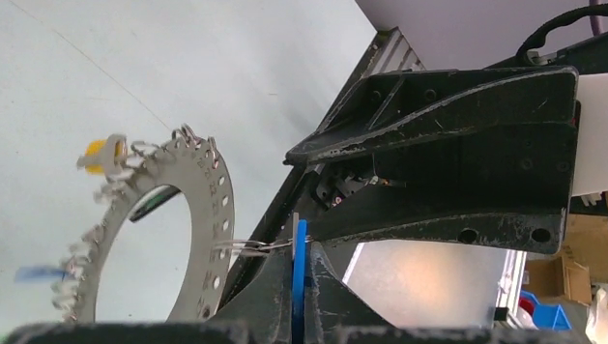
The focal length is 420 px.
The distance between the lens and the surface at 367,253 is 59.9 cm.
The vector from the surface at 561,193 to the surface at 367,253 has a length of 42.6 cm.
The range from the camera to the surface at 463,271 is 76.0 cm.
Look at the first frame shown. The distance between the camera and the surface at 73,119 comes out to 38.7 cm.
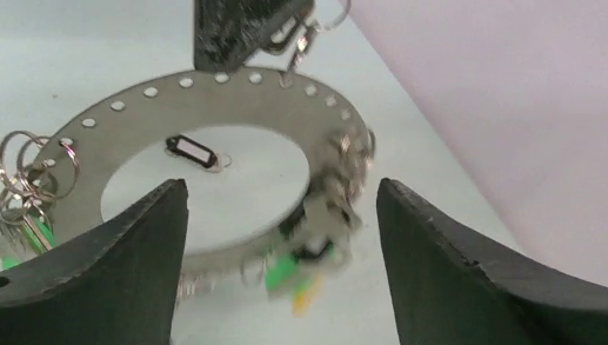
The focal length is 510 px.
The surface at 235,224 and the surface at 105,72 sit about 18.3 cm from each other.
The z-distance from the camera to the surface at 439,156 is 69.6 cm.
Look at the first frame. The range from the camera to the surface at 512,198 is 19.9 cm.
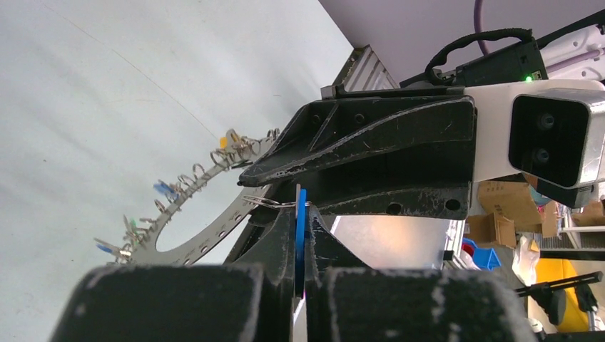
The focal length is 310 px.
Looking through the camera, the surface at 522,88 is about 16.3 cm away.
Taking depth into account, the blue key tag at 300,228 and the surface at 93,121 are 35.7 cm apart.
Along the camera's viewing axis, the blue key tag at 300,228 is 10.8 cm out.
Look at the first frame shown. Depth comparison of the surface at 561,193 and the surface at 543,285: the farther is the surface at 543,285.
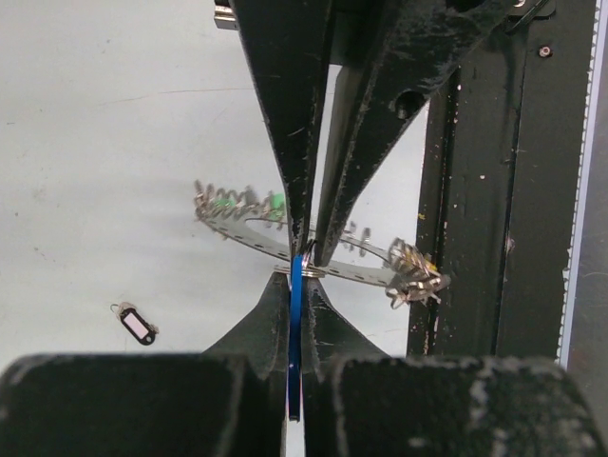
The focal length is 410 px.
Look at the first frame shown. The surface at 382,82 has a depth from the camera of 22.2 cm.
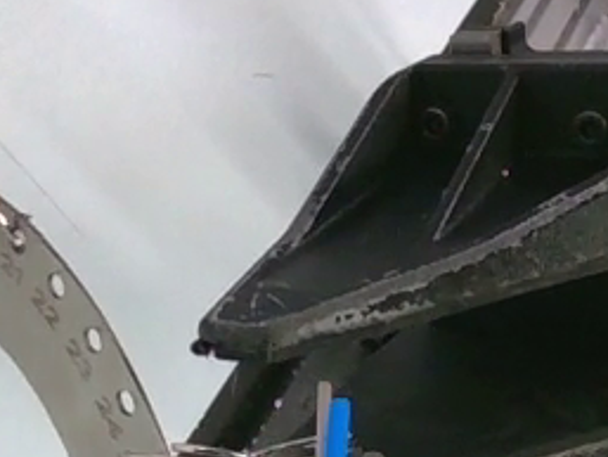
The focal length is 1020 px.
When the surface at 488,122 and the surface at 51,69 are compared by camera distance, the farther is the surface at 51,69.
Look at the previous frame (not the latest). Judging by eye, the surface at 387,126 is 11.0 cm from the camera.
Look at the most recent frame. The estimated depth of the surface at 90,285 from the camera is 46.0 cm.
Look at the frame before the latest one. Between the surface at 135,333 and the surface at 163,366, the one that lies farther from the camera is the surface at 135,333.
